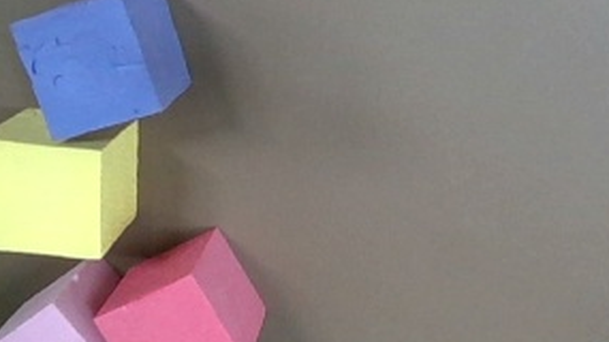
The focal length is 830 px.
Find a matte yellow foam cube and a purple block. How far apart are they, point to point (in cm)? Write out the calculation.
Matte yellow foam cube: at (54, 197), depth ≈ 41.4 cm
Purple block: at (103, 58), depth ≈ 40.0 cm
Difference across the image ≈ 7.6 cm
Depth difference = 41.4 - 40.0 = 1.4 cm
Total distance = √(difference across the image² + depth difference²) = √(7.6² + 1.4²) = 7.7 cm
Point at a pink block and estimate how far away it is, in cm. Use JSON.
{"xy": [182, 319], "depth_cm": 42.8}
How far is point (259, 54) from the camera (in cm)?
45.8
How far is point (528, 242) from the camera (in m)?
0.48
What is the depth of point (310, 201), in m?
0.47
